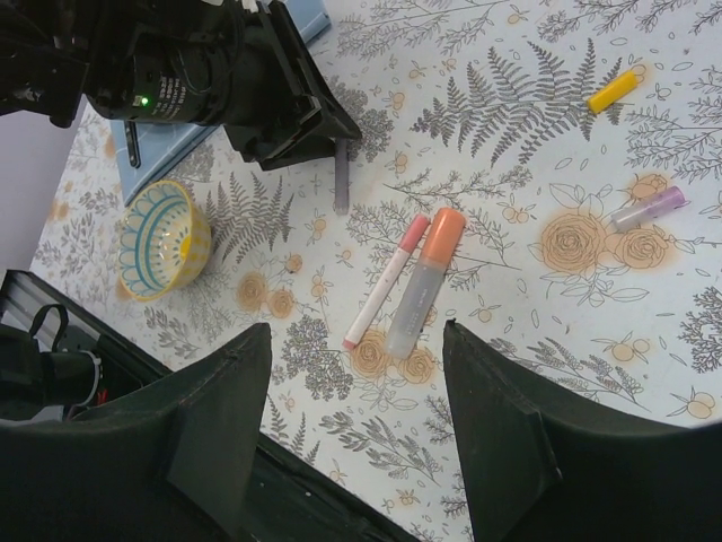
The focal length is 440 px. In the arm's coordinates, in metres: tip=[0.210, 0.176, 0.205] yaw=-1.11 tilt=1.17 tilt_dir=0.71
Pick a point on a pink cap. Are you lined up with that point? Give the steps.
Pink cap: at (417, 228)
Spot straight below the gripper: (500, 357)
Offset right in the image ~ -0.055 m
Offset up in the image ~ 0.101 m
Image right, in the arm's axes = (cos(yaw), sin(yaw)) = (cos(-1.11), sin(-1.11)) = (0.445, -0.896)
Image up, in the arm's axes = (-sin(yaw), cos(yaw)) = (0.896, 0.445)
Move = offset right * image right + offset up * image up = -0.055 * (0.445, -0.896) + 0.101 * (0.896, 0.445) = (0.066, 0.094) m
Target = tip + move = (0.210, 0.176) + (0.066, 0.094) = (0.276, 0.270) m
Distance to move = sqrt(0.066**2 + 0.094**2) = 0.115 m
Lined up (within 0.02 m)? 0.115 >= 0.02, so no
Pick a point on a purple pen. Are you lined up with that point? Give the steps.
Purple pen: at (668, 200)
Spot straight below the gripper: (500, 357)
Offset right in the image ~ 0.111 m
Offset up in the image ~ 0.090 m
Image right, in the arm's axes = (cos(yaw), sin(yaw)) = (cos(-1.11), sin(-1.11)) = (0.445, -0.896)
Image up, in the arm's axes = (-sin(yaw), cos(yaw)) = (0.896, 0.445)
Move = offset right * image right + offset up * image up = 0.111 * (0.445, -0.896) + 0.090 * (0.896, 0.445) = (0.130, -0.059) m
Target = tip + move = (0.210, 0.176) + (0.130, -0.059) = (0.340, 0.117) m
Distance to move = sqrt(0.130**2 + (-0.059)**2) = 0.143 m
Lined up (within 0.02 m)? 0.143 >= 0.02, so no
